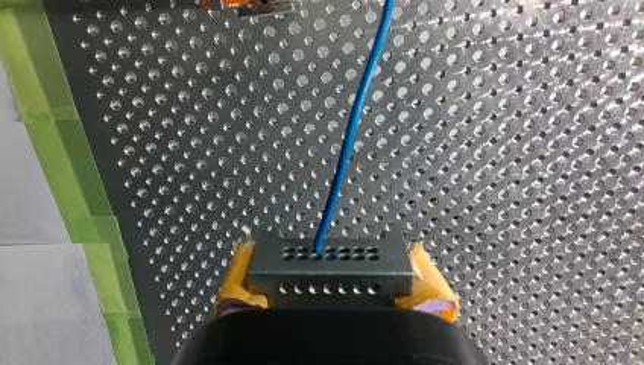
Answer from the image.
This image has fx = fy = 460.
Weighing pixel [5, 37] against pixel [574, 342] for camera distance, the nearer is pixel [5, 37].
From the lens, pixel [612, 116] is about 37 centimeters away.
From the viewpoint of this photo, pixel [394, 178] is 40 centimeters away.
Comparing pixel [148, 333] and pixel [400, 186], the smaller distance from the camera belongs to pixel [400, 186].
From where the picture was taken, pixel [9, 291] is about 47 centimeters away.
Going straight from pixel [612, 116] to pixel [5, 37] covers 50 centimeters.
